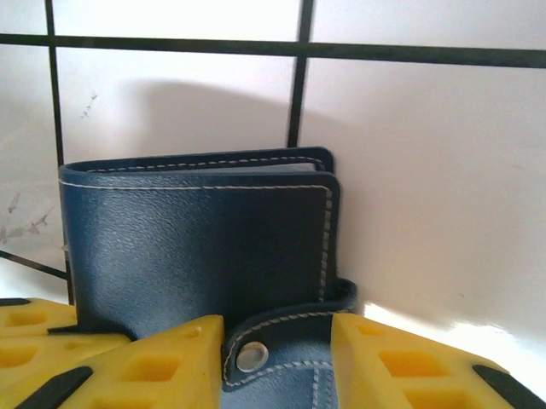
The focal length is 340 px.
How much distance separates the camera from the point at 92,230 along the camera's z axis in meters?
0.09

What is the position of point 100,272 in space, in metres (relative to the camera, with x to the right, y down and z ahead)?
(-0.049, 0.018, 0.094)

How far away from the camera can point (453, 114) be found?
8.6 centimetres

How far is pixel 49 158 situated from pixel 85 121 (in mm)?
28

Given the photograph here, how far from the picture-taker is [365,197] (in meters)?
0.10

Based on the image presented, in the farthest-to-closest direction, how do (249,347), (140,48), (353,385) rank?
(140,48), (249,347), (353,385)

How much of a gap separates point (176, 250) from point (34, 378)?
0.04m

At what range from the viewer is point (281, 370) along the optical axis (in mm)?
98

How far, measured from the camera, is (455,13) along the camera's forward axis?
8.1 cm

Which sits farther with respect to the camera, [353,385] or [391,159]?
[391,159]

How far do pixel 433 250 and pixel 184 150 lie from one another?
86 millimetres

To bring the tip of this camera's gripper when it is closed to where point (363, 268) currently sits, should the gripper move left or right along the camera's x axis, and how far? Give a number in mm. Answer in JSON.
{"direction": "right", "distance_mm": 26}

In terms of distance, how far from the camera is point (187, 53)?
0.356 ft

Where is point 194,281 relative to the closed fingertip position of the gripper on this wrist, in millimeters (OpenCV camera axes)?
(-24, -14, 0)

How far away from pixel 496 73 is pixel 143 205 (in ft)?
0.31

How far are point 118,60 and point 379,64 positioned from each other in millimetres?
89

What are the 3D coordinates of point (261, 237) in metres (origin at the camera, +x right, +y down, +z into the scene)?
(-0.003, 0.008, 0.089)

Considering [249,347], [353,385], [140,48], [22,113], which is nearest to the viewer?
[353,385]

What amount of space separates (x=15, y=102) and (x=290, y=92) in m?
0.12

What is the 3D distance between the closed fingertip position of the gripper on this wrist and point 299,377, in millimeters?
19

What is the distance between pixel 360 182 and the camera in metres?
0.10

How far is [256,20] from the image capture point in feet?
0.32

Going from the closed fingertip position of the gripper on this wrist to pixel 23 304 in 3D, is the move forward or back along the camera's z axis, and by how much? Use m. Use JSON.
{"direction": "forward", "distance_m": 0.019}

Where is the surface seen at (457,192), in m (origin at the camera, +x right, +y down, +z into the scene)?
(0.050, -0.004, 0.090)

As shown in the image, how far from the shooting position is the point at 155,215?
0.09 metres

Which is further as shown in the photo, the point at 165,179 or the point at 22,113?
the point at 22,113

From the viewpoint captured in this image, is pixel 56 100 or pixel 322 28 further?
pixel 56 100
